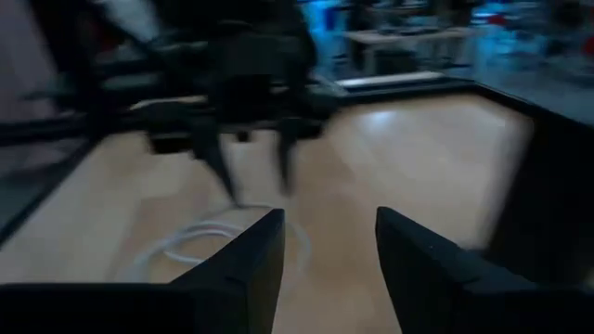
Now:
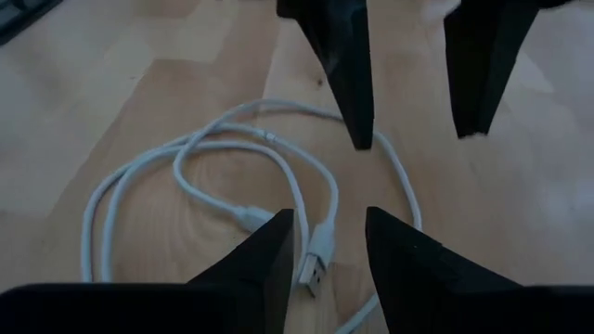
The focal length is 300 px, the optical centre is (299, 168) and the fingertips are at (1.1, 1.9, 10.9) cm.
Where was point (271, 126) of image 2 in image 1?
[221, 219]
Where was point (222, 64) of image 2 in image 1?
[184, 193]
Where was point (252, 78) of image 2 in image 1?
[204, 196]
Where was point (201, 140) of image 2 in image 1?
[183, 234]
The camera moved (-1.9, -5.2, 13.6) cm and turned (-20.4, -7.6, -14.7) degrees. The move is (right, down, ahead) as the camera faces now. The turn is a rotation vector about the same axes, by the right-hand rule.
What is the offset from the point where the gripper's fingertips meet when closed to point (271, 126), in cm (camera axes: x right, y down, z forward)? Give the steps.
Match in image 1: (221, 219)
Lens distortion: small
Corrected for the turn = (221, 219) rotated by (20.4, 7.6, 14.7) degrees = (265, 96)
Shift in y = 96 - 126 = -30 px
Pixels from centre = 96 - 168 = -72 px
Depth = (focal length · move down - pixels from centre · move ahead) / shift = (300 · (-5.2) - (-72) · 13.6) / (-30) = (-1560 - (-979.2)) / (-30) = -580.8 / (-30) = 19.4 cm
Right of the camera = (x - centre x) · depth / focal length = (271 - 299) · 19.4 / 300 = -1.8 cm
Down from the camera = (y - centre y) · depth / focal length = (126 - 168) · 19.4 / 300 = -2.7 cm
Offset = (right, down, depth) - fingertips = (-1.8, -2.7, 19.4) - (1.1, 1.9, 10.9) = (-2.9, -4.6, 8.5) cm
Would the fingertips close on that exact spot? no
